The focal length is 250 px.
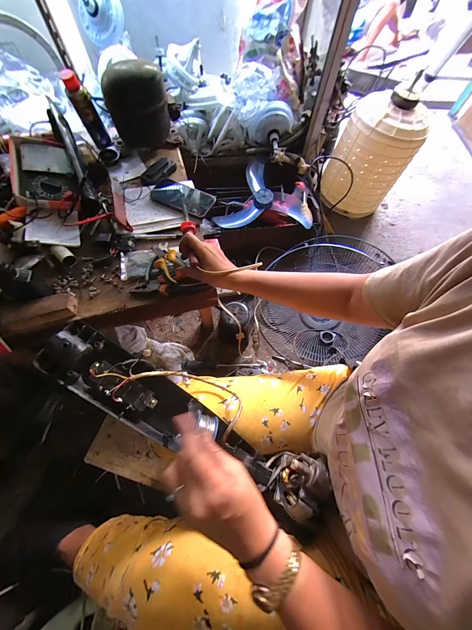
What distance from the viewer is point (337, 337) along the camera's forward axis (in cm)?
78.0

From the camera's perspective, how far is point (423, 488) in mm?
188

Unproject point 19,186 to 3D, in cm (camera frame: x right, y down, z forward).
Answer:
(-46.6, -27.6, 52.6)

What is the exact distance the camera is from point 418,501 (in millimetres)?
187

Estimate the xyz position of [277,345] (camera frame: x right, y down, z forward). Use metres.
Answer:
(0.138, 0.100, 0.818)

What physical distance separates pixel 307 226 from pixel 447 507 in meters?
0.841

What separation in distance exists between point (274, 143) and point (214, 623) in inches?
45.26

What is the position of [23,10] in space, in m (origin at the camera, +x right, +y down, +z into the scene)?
(-0.694, -0.996, 0.803)

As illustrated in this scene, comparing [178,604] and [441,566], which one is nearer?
[441,566]

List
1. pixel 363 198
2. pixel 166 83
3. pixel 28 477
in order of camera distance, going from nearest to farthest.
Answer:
1. pixel 28 477
2. pixel 166 83
3. pixel 363 198

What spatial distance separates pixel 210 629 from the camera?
0.963 feet

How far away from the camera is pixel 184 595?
295 mm

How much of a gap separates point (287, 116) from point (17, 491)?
137.8 cm

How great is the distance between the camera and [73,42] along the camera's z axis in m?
1.024

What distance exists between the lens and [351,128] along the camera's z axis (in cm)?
88.4

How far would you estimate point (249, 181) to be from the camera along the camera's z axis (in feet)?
2.857

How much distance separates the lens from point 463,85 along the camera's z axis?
160.0 centimetres

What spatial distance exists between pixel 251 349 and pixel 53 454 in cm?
64.1

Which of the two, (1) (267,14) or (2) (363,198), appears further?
(2) (363,198)

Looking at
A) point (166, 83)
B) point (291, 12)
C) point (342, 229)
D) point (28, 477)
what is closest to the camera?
point (28, 477)

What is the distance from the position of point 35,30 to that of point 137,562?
1.495 metres

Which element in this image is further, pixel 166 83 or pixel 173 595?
pixel 166 83

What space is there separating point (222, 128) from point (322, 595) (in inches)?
43.12
